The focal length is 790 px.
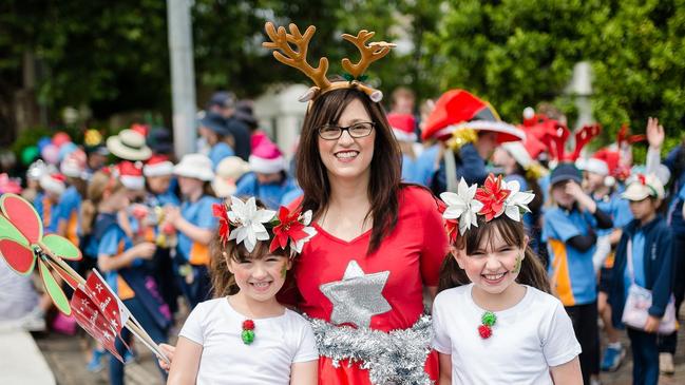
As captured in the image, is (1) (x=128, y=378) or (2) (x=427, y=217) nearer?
(2) (x=427, y=217)

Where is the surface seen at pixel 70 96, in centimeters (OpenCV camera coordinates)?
(-553, -195, 1605)

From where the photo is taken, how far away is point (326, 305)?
2.93 metres

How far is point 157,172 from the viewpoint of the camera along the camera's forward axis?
25.1ft

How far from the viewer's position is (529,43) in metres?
8.00

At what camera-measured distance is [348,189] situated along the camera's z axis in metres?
3.01

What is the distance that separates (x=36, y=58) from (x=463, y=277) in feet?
53.6

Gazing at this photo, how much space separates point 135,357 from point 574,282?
157 inches

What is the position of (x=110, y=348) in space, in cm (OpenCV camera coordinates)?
(-89, 60, 303)

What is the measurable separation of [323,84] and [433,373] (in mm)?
1156

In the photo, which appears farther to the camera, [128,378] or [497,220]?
[128,378]

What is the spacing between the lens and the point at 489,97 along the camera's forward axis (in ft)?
27.7

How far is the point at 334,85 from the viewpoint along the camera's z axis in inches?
117

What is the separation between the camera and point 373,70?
61.8ft

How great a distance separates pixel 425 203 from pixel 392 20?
52.4 ft

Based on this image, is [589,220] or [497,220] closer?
[497,220]

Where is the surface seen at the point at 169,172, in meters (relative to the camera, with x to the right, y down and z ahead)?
(-1.68, -0.19, 7.66)

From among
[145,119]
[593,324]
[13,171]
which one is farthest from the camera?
[145,119]

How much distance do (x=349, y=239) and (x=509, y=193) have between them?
61 cm

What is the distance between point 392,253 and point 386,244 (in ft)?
0.14

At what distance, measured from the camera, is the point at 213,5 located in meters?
17.2

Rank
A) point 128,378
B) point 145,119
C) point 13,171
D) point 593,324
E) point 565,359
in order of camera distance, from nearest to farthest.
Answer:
1. point 565,359
2. point 593,324
3. point 128,378
4. point 13,171
5. point 145,119

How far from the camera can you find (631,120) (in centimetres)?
620
